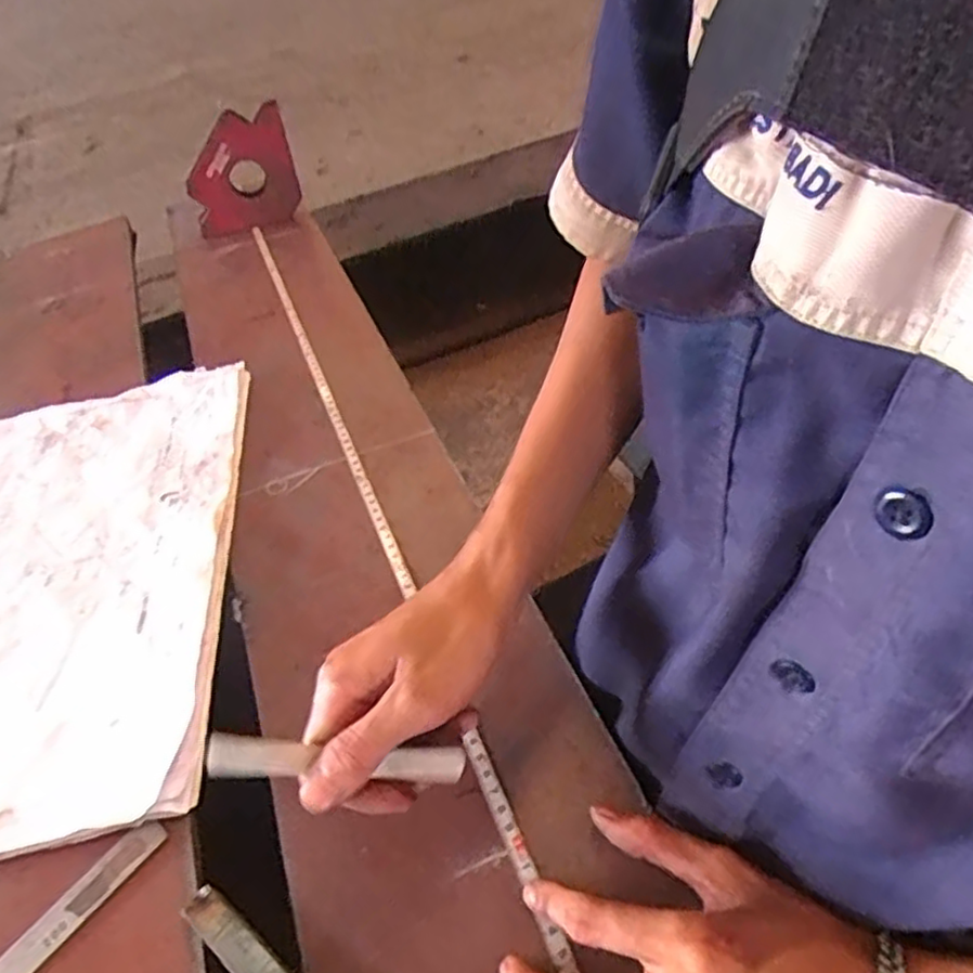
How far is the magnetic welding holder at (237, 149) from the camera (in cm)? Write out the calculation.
Edges: (231, 109), (264, 230)
Actual span ≈ 15.8 cm
Apparent span = √((264 − 231)² + (230 − 109)²) = 125 px
Focal length ≈ 730 px
Distance = focal length × actual span ÷ apparent span = 730 × 15.8 ÷ 125 = 92.3 cm
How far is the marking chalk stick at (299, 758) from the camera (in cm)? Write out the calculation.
Edges: (206, 754), (464, 769)
Actual span ≈ 11.4 cm
Apparent span = √((464 − 206)² + (769 − 754)²) = 258 px
Distance = focal length × actual span ÷ apparent span = 730 × 11.4 ÷ 258 = 32.3 cm
